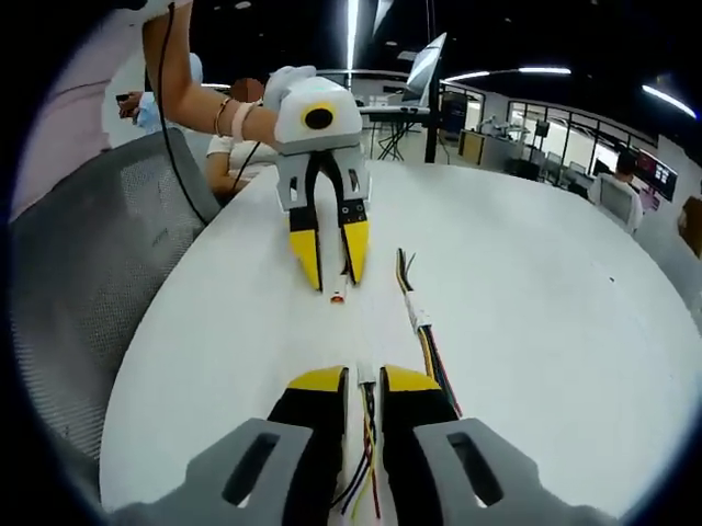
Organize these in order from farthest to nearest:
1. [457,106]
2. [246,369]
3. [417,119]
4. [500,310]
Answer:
[457,106]
[417,119]
[500,310]
[246,369]

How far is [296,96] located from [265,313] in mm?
172

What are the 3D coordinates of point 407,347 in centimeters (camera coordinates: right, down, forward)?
(3.2, 5.2, 14.3)

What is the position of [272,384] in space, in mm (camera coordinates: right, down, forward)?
(-51, 69, 119)

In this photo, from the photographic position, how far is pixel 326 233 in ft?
0.839

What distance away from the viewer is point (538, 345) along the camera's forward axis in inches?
5.28

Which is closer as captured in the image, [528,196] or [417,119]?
[528,196]

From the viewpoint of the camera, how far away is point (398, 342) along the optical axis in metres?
0.147

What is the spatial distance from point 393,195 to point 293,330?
0.905 feet

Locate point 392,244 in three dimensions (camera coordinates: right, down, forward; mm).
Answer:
(35, -24, 239)

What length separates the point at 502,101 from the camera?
13.558ft

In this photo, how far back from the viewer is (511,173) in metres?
3.880

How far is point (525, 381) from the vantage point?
0.371 ft

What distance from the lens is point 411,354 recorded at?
13.9cm

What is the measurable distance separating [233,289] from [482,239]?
27.7 centimetres

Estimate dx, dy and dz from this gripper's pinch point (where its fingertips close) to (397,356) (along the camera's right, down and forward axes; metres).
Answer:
(0.013, 0.000, 0.010)

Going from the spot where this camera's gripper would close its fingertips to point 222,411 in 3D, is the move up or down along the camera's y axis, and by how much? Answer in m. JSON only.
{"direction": "down", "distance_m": 0.029}

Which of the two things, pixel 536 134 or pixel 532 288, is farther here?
pixel 536 134

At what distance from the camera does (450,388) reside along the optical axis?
11.8cm

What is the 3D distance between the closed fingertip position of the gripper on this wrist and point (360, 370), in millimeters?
12

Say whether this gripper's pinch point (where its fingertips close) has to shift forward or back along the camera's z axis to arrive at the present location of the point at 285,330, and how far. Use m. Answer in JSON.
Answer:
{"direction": "forward", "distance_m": 0.025}

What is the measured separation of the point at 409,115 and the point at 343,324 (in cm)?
56.3

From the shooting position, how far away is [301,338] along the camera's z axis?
14.8cm

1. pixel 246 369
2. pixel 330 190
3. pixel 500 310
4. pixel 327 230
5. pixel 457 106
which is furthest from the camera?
pixel 457 106

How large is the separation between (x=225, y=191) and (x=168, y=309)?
28.70 inches

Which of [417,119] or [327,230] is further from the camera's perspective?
[417,119]

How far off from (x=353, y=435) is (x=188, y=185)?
1.176ft
